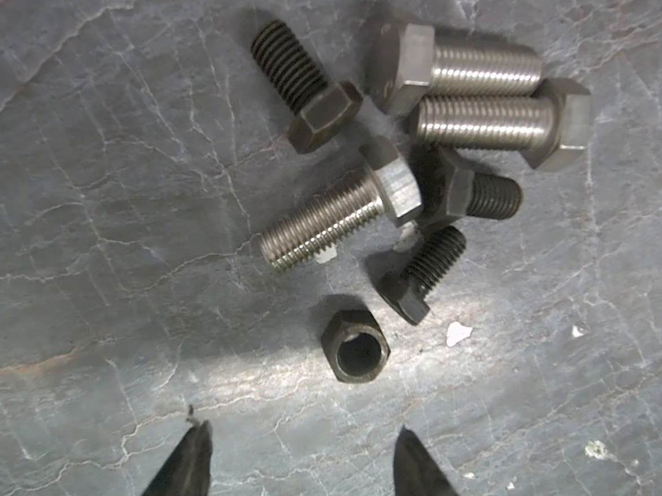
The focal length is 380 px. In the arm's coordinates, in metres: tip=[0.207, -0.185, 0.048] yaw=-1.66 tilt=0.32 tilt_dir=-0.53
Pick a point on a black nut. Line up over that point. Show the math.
Black nut: at (355, 343)
Where the gripper would land: (283, 362)
Offset right in the picture ~ 0.023 m
Offset up in the picture ~ 0.008 m
Picture right, in the arm's axes = (cos(yaw), sin(yaw)) = (cos(-1.66), sin(-1.66)) = (-0.089, -0.996)
Picture up, in the arm's axes = (-sin(yaw), cos(yaw)) = (0.996, -0.089)
Move = offset right * picture right + offset up * picture up = 0.023 * (-0.089, -0.996) + 0.008 * (0.996, -0.089) = (0.006, -0.024) m
Target = tip + move = (0.207, -0.185) + (0.006, -0.024) = (0.213, -0.209) m
Length of the move = sqrt(0.006**2 + (-0.024)**2) = 0.025 m
Lined up already (within 0.02 m)? 0.025 >= 0.02, so no
